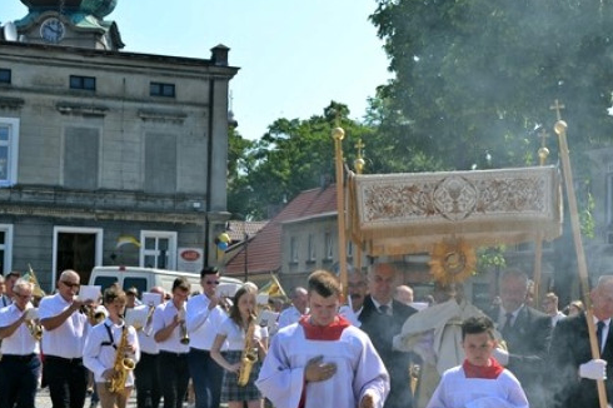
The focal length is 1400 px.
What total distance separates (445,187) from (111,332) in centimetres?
513

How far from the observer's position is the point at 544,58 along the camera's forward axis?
36.4 metres

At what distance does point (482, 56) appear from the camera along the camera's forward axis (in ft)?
122

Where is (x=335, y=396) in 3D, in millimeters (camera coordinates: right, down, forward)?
(175, 1145, 8325)

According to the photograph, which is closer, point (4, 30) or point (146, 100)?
point (146, 100)

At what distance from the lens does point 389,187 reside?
10976 mm

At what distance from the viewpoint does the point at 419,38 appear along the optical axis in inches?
1614

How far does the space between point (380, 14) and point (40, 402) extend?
21.6 m

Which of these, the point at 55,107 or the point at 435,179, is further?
the point at 55,107

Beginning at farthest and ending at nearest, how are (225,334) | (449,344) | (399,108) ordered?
(399,108) → (225,334) → (449,344)

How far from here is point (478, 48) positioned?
37702 mm

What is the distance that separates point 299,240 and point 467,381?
58.2 m

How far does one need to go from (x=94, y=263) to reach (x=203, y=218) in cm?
357

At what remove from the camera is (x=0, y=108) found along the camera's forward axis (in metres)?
42.5

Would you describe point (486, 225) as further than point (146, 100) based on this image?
No

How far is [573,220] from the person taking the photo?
9.58 meters

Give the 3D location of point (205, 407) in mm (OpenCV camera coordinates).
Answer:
(-1065, 2160, 14954)

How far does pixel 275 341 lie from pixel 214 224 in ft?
117

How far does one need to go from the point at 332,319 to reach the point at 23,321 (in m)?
6.98

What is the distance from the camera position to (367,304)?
10.7 m

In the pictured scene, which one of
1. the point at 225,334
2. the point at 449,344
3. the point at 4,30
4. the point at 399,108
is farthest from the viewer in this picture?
the point at 4,30

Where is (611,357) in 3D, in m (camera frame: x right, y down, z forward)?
(2.12, 1.07, 9.58)

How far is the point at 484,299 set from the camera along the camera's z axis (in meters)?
19.7
